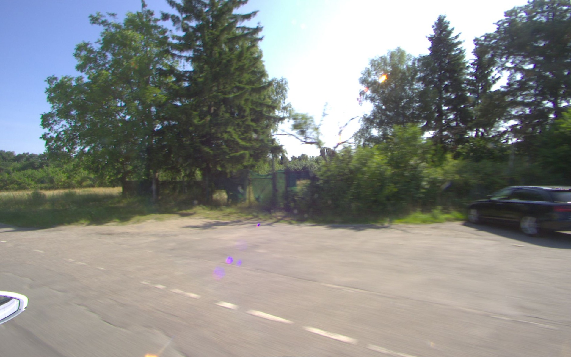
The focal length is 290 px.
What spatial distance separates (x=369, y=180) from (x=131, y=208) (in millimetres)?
12959

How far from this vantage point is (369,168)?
12.9 m

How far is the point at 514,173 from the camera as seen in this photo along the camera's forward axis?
14.6 meters

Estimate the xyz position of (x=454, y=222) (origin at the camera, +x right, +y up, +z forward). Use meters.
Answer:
(6.96, -1.53, 12.04)

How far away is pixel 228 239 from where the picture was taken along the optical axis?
354 inches

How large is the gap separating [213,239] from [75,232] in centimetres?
550

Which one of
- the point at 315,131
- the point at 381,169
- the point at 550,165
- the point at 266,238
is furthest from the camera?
the point at 550,165

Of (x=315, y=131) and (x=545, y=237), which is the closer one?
(x=545, y=237)

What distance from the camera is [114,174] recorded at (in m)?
21.4

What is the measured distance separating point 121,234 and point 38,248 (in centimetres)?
236

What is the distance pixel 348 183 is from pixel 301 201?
96.7 inches

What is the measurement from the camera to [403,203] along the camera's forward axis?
42.4 ft

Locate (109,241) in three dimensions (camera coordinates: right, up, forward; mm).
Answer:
(-5235, -1648, 8649)

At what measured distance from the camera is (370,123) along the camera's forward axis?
1365 inches

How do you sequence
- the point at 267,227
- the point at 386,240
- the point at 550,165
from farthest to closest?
the point at 550,165 → the point at 267,227 → the point at 386,240

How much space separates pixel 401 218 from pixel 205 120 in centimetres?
1058

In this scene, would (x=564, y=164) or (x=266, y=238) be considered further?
(x=564, y=164)

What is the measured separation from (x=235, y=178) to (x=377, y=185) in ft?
26.4

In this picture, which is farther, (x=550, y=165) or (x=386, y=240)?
(x=550, y=165)

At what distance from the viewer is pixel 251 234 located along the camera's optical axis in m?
9.74

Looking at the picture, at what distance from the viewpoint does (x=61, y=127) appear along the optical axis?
17003mm

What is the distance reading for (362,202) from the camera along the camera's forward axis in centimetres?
1288

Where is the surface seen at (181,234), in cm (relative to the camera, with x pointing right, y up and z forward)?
(-347, -161, 972)
